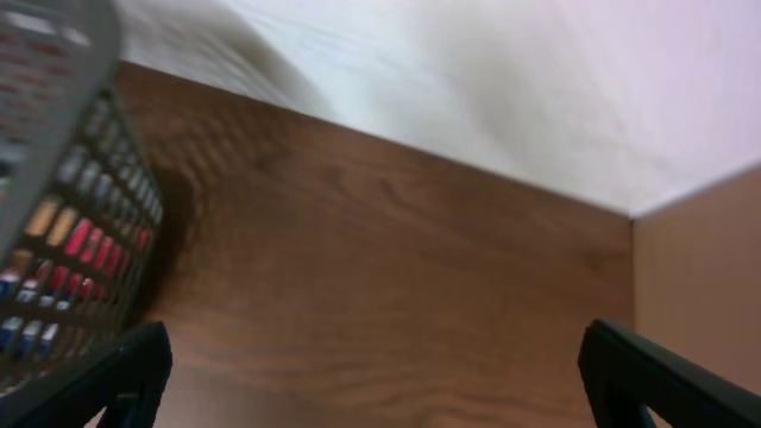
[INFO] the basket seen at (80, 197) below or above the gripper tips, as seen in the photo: Above.
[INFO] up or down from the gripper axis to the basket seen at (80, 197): Down.
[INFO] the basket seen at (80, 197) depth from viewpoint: 26 centimeters.
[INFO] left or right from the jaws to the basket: Left.
